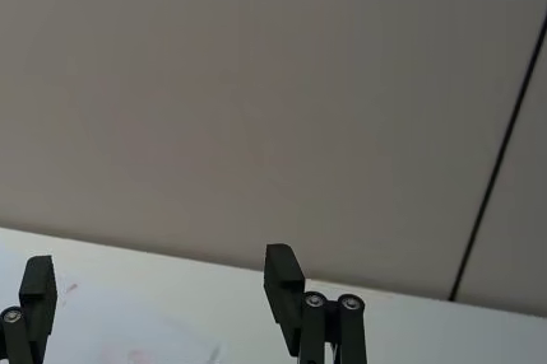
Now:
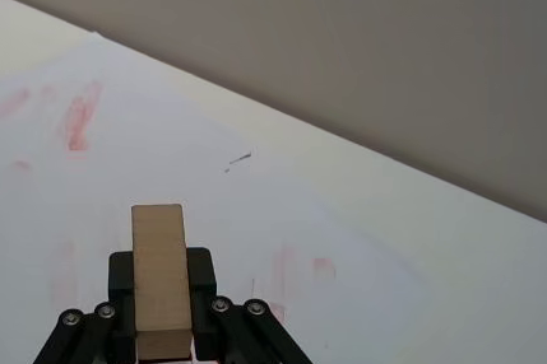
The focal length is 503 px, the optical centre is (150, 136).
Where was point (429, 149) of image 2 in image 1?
[217, 246]
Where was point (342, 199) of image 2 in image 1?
[151, 301]
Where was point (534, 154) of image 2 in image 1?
[281, 230]
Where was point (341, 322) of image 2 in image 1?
out of view
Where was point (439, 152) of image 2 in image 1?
[224, 246]
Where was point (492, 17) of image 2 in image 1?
[212, 146]
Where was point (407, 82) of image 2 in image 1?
[182, 201]
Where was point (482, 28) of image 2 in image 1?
[210, 154]
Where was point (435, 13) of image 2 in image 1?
[178, 151]
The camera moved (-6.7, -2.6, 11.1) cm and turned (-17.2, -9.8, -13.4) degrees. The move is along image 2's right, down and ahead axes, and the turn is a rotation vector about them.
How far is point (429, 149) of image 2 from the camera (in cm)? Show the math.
Same point in image 1: (217, 246)
Lens distortion: small
Corrected for the turn = (217, 246) rotated by (17.2, 9.8, 13.4) degrees = (294, 118)
Disparity in x = 294 - 429 = -135 px
Pixels from centre = 294 - 150 = 144 px
Depth = (focal length × move right - pixels from centre × move ahead) / disparity = (503 × (-6.7) - 144 × 11.1) / (-135) = (-3370.1 - 1598.4) / (-135) = -4968.5 / (-135) = 36.8 cm
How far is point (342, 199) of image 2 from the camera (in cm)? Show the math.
Same point in image 1: (151, 301)
Lens distortion: small
Corrected for the turn = (151, 301) rotated by (17.2, 9.8, 13.4) degrees = (216, 152)
Disparity in x = 216 - 342 = -126 px
Pixels from centre = 216 - 150 = 66 px
Depth = (focal length × move right - pixels from centre × move ahead) / disparity = (503 × (-6.7) - 66 × 11.1) / (-126) = (-3370.1 - 732.6) / (-126) = -4102.7 / (-126) = 32.6 cm
